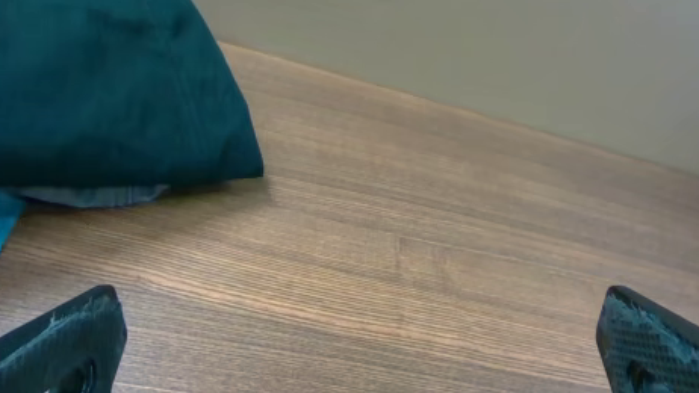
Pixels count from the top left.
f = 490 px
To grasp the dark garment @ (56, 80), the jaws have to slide left.
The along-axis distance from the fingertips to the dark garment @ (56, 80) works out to 18.1 centimetres.
